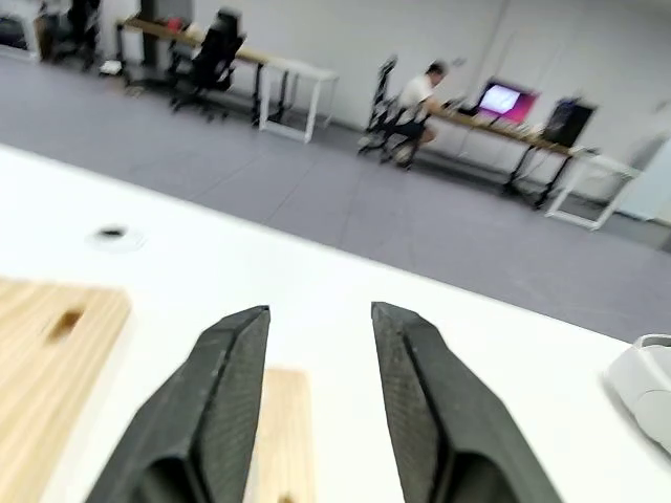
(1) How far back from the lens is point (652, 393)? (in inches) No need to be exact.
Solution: 13 inches
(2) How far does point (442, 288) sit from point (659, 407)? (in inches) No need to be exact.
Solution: 9 inches
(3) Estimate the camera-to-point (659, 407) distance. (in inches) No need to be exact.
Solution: 12 inches
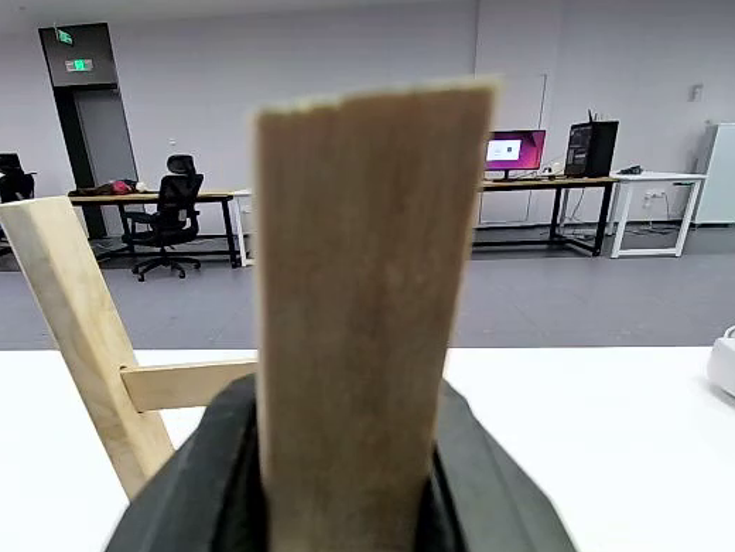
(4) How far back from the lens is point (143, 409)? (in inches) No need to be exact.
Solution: 7 inches
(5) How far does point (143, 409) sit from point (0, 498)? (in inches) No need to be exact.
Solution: 9 inches
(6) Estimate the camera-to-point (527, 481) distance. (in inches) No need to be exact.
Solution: 2 inches
